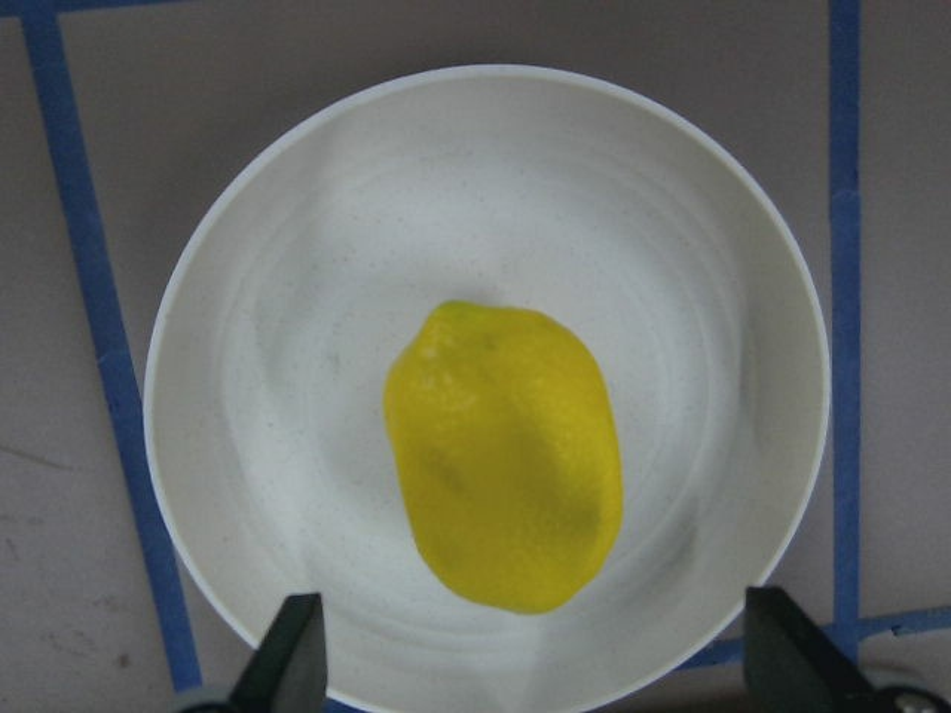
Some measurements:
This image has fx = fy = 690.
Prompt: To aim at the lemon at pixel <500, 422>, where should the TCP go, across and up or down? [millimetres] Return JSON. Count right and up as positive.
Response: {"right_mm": -7, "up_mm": 42}

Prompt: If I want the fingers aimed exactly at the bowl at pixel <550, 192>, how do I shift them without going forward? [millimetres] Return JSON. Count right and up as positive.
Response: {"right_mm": 10, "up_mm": 101}

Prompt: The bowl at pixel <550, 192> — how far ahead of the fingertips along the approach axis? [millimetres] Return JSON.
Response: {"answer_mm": 60}

